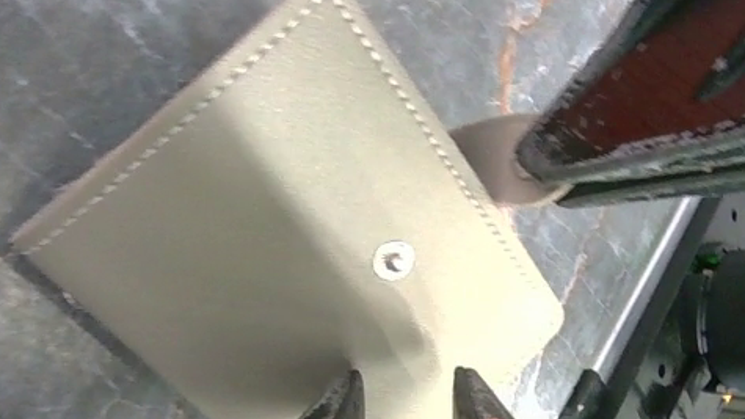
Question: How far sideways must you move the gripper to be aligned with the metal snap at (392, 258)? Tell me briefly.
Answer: 0.002 metres left to line up with the metal snap at (392, 258).

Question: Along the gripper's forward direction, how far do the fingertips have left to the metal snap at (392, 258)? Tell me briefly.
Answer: 0.016 metres or so.

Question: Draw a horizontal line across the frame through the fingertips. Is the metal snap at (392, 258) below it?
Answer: No.

